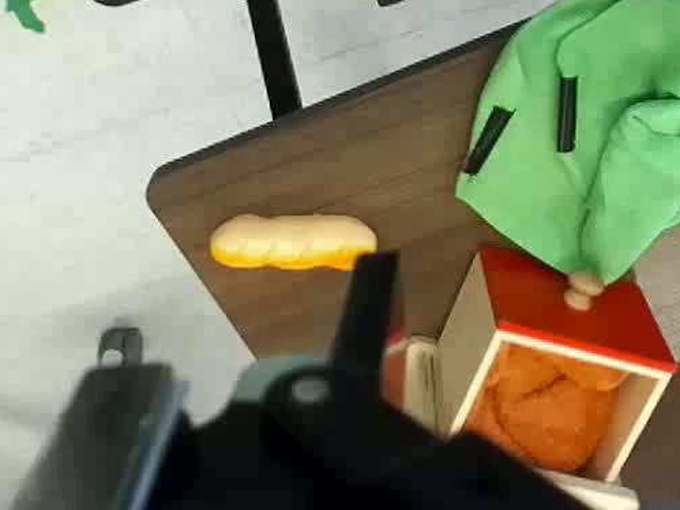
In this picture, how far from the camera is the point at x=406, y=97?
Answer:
23.1 inches
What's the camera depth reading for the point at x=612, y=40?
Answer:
21.0 inches
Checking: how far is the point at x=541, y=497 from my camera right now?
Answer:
3.5 inches
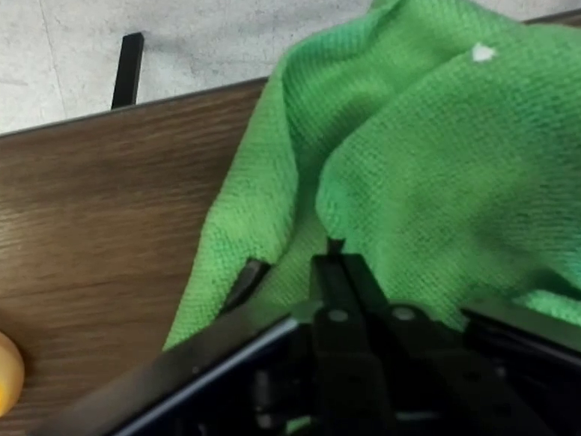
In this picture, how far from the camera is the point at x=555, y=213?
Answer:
6.3 inches
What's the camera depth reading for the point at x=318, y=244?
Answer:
7.1 inches
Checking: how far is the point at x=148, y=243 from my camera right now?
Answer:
8.1 inches
